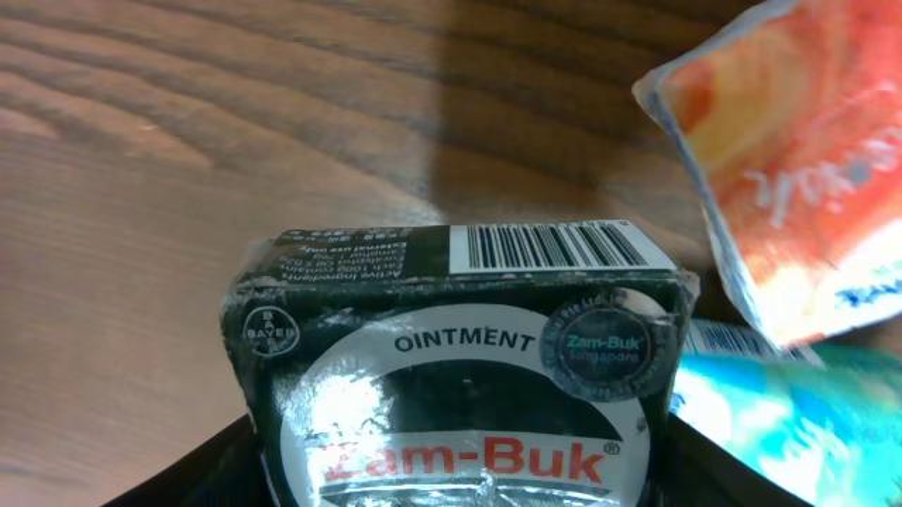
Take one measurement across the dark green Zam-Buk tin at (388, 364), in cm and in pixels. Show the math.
Physical span: about 6.1 cm
Opposite edges: (233, 364), (675, 364)
Span in pixels = 675 - 233 = 442 px
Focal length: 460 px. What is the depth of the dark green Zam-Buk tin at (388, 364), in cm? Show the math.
Depth = focal length * physical span / span in pixels = 460 * 6.1 / 442 = 6.3 cm
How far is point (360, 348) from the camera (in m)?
0.061
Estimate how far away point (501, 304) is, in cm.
5.9
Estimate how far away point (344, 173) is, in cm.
14.6
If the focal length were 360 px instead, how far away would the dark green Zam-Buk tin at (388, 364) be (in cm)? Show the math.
Depth = focal length * physical span / span in pixels = 360 * 6.1 / 442 = 5.0 cm
